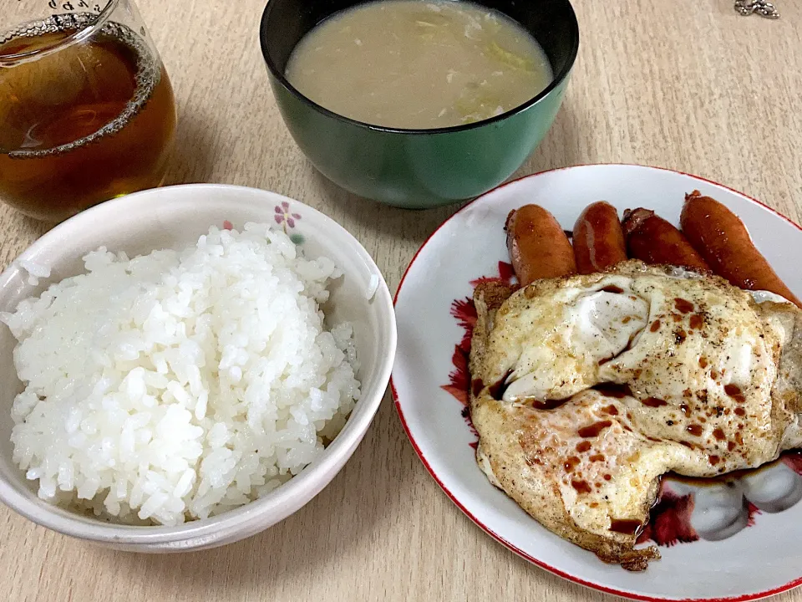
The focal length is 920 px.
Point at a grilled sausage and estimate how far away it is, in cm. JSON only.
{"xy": [538, 245], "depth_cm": 32.6}
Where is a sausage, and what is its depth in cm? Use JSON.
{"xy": [658, 242], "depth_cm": 33.0}
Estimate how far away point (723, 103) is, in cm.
40.9
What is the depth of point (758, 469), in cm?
29.2
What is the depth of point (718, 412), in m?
0.283
